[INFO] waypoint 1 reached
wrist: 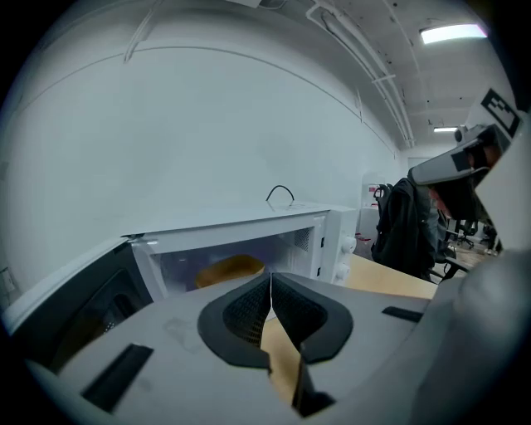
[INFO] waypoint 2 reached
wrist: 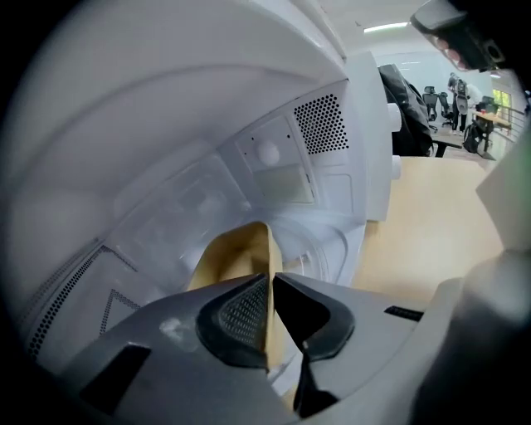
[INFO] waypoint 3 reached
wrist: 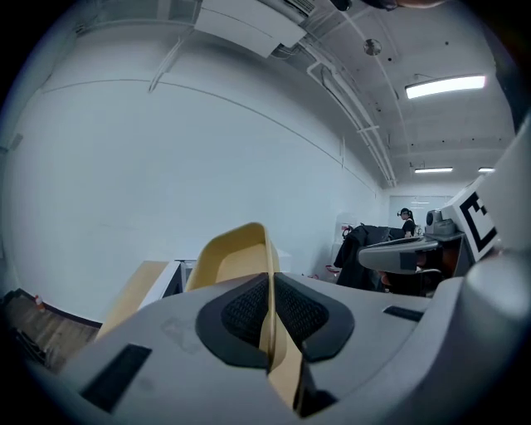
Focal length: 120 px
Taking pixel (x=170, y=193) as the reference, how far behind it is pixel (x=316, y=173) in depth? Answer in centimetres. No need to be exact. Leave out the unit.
77
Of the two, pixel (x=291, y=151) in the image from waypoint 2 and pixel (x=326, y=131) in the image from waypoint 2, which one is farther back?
pixel (x=291, y=151) in the image from waypoint 2
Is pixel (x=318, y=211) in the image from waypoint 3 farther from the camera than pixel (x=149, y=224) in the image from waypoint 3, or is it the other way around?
pixel (x=318, y=211) in the image from waypoint 3
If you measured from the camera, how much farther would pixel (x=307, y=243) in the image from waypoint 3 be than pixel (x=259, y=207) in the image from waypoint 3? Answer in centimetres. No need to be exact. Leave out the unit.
38
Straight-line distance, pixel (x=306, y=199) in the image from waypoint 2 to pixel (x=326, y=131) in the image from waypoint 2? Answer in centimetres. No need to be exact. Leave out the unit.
10
